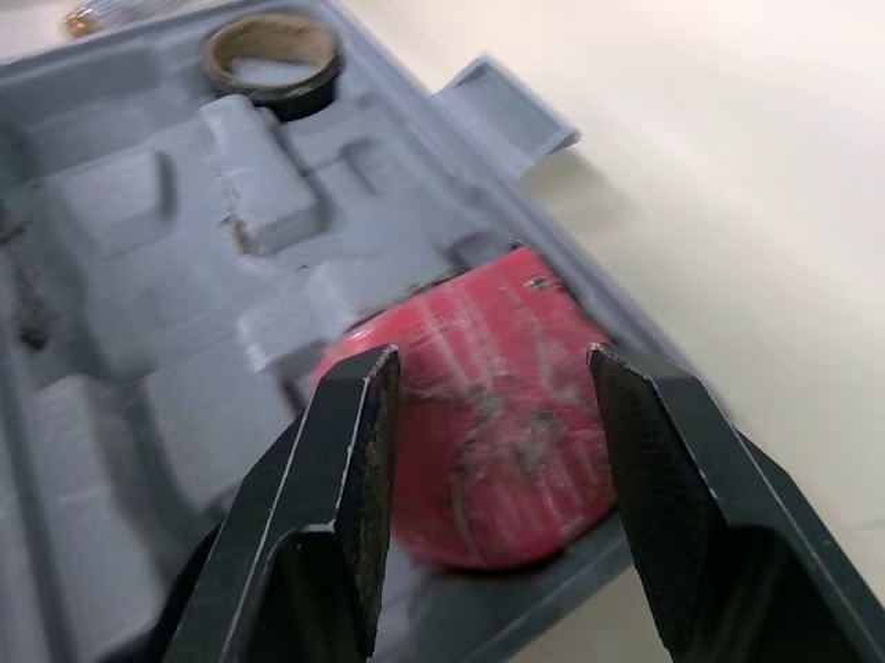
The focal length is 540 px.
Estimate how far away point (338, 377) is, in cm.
9.9
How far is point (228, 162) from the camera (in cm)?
15.2
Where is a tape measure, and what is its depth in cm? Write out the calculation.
Pixel: (484, 415)
Endpoints: (421, 293), (562, 547)
Span in the image = √((562 − 421)² + (547 − 293)²) = 291 px
True span ≈ 5.8 cm
Distance from the camera = focal length × true span / span in the image = 540 × 5.8 / 291 = 10.8 cm
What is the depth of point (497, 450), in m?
0.097
